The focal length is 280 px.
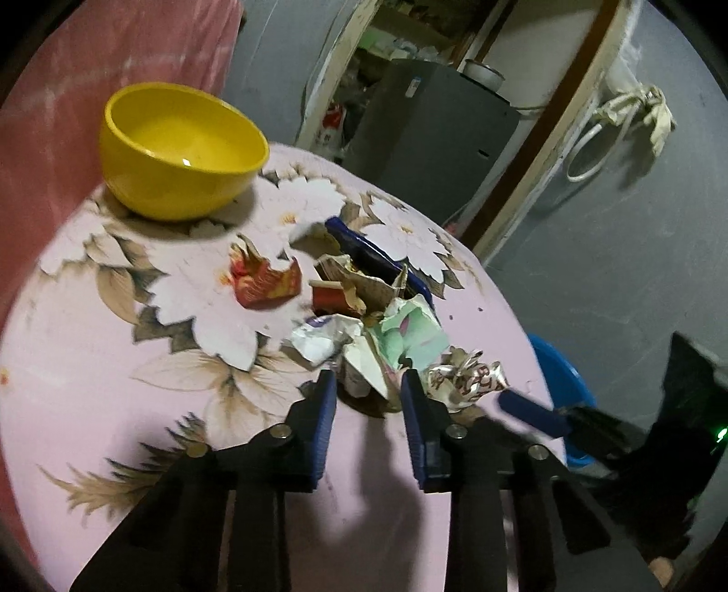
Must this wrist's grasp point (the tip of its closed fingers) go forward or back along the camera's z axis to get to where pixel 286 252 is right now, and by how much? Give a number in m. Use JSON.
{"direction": "forward", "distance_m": 0.073}

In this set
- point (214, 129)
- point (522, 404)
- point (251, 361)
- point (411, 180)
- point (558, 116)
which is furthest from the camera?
point (411, 180)

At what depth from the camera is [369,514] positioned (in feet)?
0.338

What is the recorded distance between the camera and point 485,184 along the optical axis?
112.7 cm

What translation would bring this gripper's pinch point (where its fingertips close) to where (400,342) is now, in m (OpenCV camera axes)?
(0.019, -0.016, 0.018)

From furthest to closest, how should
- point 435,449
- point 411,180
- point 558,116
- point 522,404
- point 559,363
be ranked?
1. point 411,180
2. point 558,116
3. point 559,363
4. point 522,404
5. point 435,449

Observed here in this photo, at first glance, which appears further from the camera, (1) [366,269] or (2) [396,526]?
(1) [366,269]

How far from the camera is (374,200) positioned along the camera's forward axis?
27.9cm

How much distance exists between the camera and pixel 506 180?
840mm

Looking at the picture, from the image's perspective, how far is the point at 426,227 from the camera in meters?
0.313

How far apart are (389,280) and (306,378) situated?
91mm

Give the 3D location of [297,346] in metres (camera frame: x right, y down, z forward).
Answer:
(-0.034, 0.020, 0.138)

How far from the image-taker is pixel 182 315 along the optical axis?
0.123 meters

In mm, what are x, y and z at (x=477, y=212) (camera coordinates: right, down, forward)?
(436, -369, 987)

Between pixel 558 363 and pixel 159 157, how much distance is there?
64.4 centimetres

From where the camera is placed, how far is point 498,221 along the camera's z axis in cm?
88.5

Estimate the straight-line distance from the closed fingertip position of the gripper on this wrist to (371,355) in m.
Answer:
0.013

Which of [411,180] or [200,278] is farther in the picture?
[411,180]

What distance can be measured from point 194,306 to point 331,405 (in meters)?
0.092

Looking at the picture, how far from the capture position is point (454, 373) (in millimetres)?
153

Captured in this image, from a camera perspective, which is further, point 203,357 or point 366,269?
point 366,269

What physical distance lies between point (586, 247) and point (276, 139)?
0.947 metres

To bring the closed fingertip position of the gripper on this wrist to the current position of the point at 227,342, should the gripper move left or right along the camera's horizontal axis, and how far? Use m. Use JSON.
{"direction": "left", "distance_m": 0.070}

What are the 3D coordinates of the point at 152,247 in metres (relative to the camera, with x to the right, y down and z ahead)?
(-0.132, -0.037, 0.134)

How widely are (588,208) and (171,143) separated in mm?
1046

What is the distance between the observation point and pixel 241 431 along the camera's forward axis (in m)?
0.103

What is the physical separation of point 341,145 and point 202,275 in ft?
5.007
